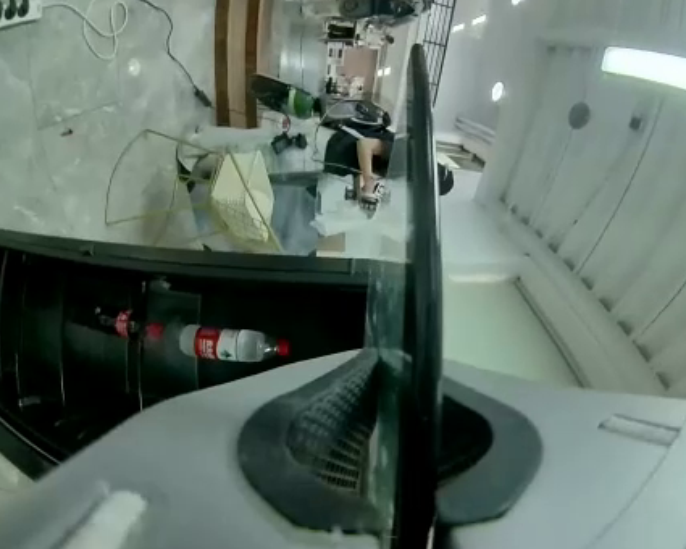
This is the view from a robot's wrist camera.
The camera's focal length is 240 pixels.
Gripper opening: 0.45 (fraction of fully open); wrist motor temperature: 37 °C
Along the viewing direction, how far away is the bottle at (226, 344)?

~0.46 m.

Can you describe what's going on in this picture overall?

The view is turned on its side and shows an indoor space with a pale tiled floor, a light-coloured ceiling and a bright lamp. A dark bin-like space near the camera holds drinks, and beyond it are a wire-framed object and a person's arm among assorted equipment.

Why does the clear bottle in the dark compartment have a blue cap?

Its cap is actually red, not blue.

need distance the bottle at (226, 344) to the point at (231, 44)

~1.90 m.

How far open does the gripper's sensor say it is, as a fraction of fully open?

0.45 of fully open

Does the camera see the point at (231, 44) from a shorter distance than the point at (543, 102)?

Yes.

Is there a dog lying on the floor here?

No, there's no dog in view.

